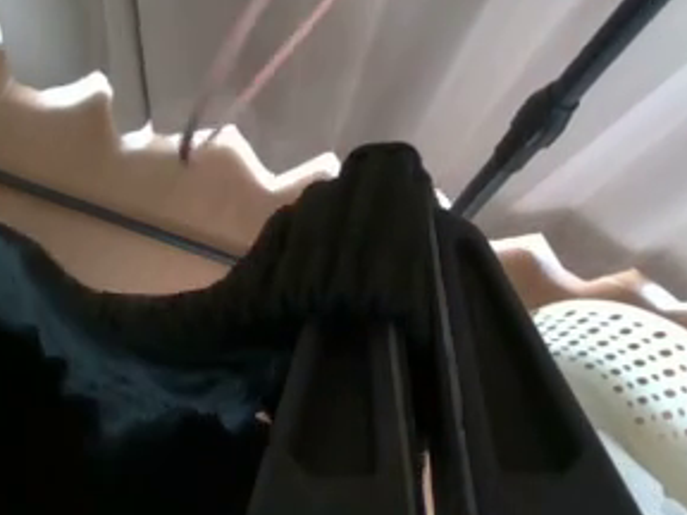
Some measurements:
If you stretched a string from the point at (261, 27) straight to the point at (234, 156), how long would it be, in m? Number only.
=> 0.38
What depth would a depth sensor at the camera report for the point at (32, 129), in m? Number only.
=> 1.34
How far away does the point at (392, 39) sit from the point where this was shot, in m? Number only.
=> 1.01
